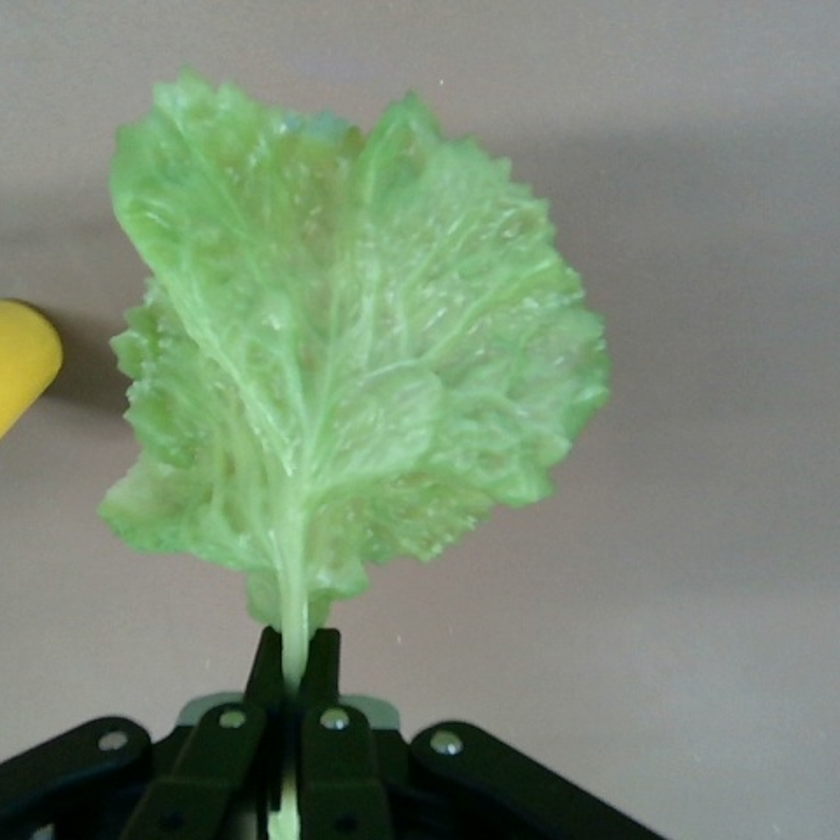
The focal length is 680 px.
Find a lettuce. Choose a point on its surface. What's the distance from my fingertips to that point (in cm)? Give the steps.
Where the fingertips would meet: at (304, 669), depth ≈ 16.4 cm
Lettuce: at (363, 349), depth ≈ 15.7 cm
Forward = object depth - fingertip depth = 15.7 - 16.4 = -0.7 cm
Right of the fingertips ≈ 1.4 cm
Down from the fingertips ≈ -7.7 cm
Total distance = sqrt(forward^2 + right^2 + down^2) = sqrt((-0.7)^2 + 1.4^2 + (-7.7)^2) = 7.9 cm
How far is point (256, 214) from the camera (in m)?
0.151
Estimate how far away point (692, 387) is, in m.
0.338
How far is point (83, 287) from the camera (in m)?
0.312
